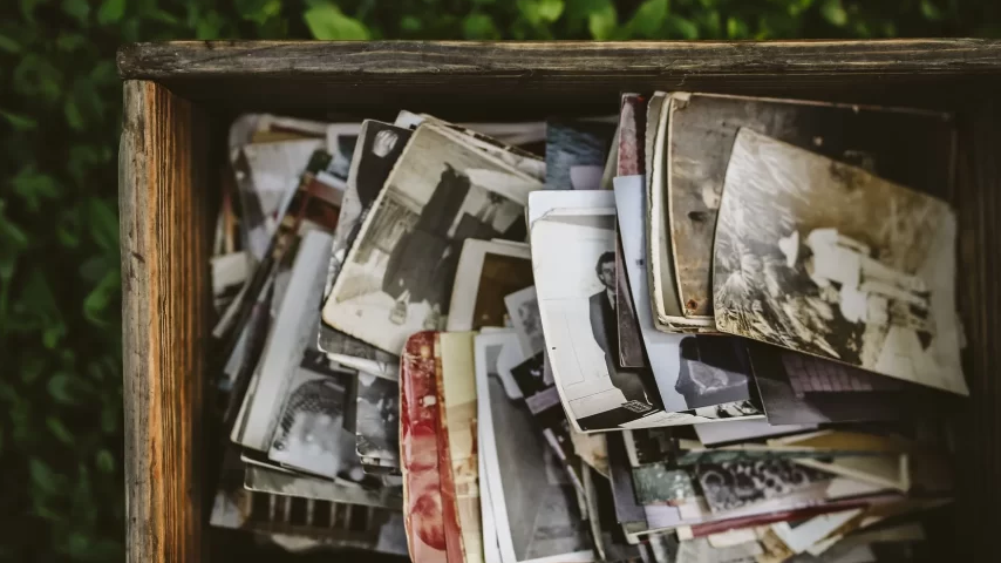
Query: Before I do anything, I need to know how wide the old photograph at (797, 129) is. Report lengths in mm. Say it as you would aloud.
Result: One hundred twenty-seven millimetres
